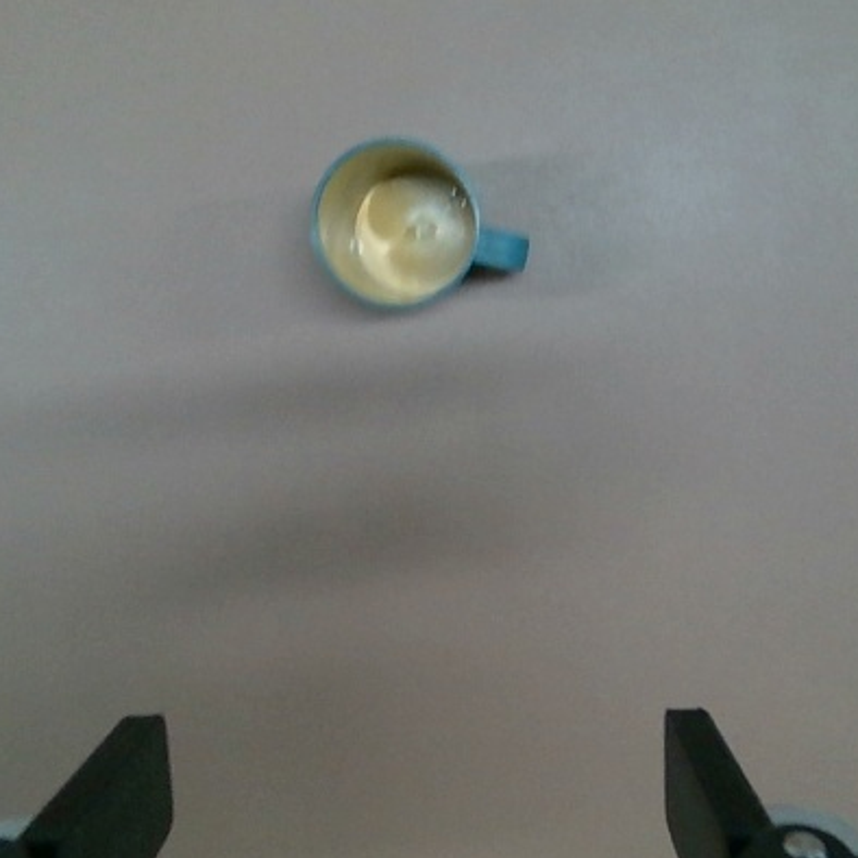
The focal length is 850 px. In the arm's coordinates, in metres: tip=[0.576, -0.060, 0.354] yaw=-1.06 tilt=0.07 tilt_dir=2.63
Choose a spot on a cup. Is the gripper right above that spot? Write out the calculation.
Cup: pixel (399, 223)
Where the gripper would land: (489, 424)
Offset right in the picture: about -0.051 m
Offset up in the picture: about 0.122 m
Picture right, in the arm's axes = (cos(yaw), sin(yaw)) = (cos(-1.06), sin(-1.06)) = (0.489, -0.872)
Picture up, in the arm's axes = (-sin(yaw), cos(yaw)) = (0.872, 0.489)
Move = offset right * picture right + offset up * picture up = -0.051 * (0.489, -0.872) + 0.122 * (0.872, 0.489) = (0.081, 0.104) m
Goal = tip + move = (0.576, -0.060) + (0.081, 0.104) = (0.657, 0.044) m
Distance to move = sqrt(0.081^2 + 0.104^2) = 0.132 m
Lined up (within 0.02 m)? 0.132 >= 0.02, so no
